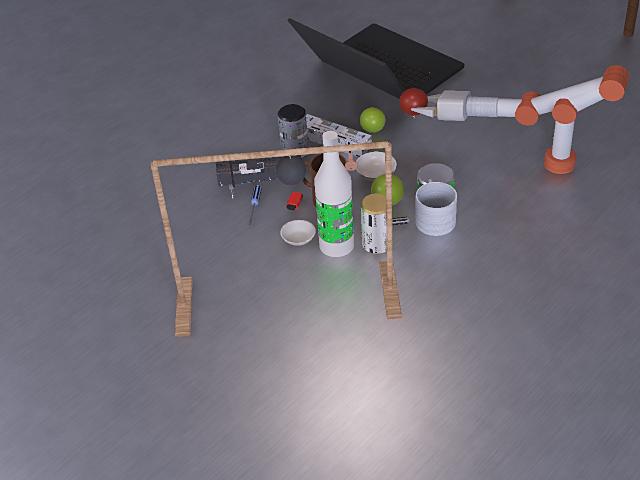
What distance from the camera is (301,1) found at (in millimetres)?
3027

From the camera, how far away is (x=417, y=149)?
2504mm

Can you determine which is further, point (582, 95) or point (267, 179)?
point (267, 179)

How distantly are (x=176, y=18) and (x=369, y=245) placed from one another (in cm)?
112.5

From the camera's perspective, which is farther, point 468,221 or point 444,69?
point 444,69

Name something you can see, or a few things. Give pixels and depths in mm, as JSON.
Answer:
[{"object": "can", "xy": [293, 127], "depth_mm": 2429}, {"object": "laptop", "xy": [387, 48], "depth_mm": 2804}]

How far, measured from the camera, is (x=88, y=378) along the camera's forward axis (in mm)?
2045

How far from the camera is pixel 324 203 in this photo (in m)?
2.154

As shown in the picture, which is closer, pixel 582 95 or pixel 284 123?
pixel 582 95

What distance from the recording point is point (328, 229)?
7.220 ft

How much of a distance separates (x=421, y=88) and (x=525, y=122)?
371mm

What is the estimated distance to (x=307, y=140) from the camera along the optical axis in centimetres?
248.8

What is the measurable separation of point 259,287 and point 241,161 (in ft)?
1.246

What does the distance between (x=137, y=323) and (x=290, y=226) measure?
0.404m

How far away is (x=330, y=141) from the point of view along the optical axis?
2065 millimetres

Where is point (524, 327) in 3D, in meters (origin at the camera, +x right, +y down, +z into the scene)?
(0.407, 0.174, 2.078)

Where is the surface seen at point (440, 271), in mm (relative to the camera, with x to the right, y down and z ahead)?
(254, 66, 2204)

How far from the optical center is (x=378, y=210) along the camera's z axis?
2171 millimetres
